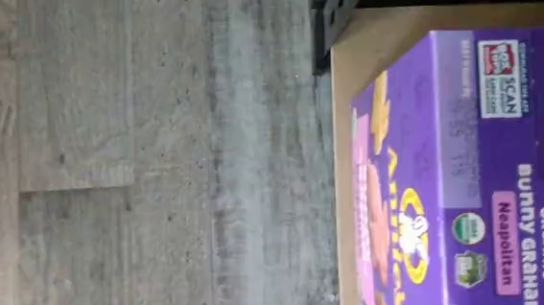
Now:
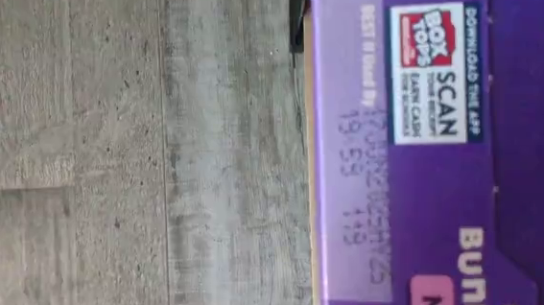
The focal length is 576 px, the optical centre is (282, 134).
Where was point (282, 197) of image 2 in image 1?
[306, 194]
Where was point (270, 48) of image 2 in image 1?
[296, 72]
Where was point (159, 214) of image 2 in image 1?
[205, 209]
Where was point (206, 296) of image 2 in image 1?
[244, 278]
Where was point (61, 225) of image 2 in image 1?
[123, 219]
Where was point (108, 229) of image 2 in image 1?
[162, 222]
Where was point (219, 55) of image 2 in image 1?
[254, 77]
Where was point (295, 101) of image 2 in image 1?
[317, 114]
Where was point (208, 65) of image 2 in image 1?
[245, 86]
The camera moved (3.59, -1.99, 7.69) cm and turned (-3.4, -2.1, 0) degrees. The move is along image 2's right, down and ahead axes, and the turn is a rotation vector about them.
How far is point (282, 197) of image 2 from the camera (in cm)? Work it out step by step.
Same point in image 1: (306, 194)
Lens distortion: small
With the camera's turn undone = (306, 194) rotated by (3.4, 2.1, 0) degrees = (327, 160)
Disparity in x = 327 − 282 = 45 px
Pixels from centre = 327 − 282 = 45 px
Depth = (focal length × move right − pixels from centre × move ahead) / disparity = (576 × 3.59 − 45 × 7.69) / 45 = (2067.84 − 346.05) / 45 = 1721.79 / 45 = 38.3 cm
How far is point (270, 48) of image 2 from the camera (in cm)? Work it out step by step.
Same point in image 1: (296, 72)
Lens distortion: small
With the camera's turn undone = (296, 72) rotated by (3.4, 2.1, 0) degrees = (317, 37)
Disparity in x = 317 − 270 = 47 px
Pixels from centre = 317 − 282 = 35 px
Depth = (focal length × move right − pixels from centre × move ahead) / disparity = (576 × 3.59 − 35 × 7.69) / 47 = (2067.84 − 269.15) / 47 = 1798.69 / 47 = 38.3 cm
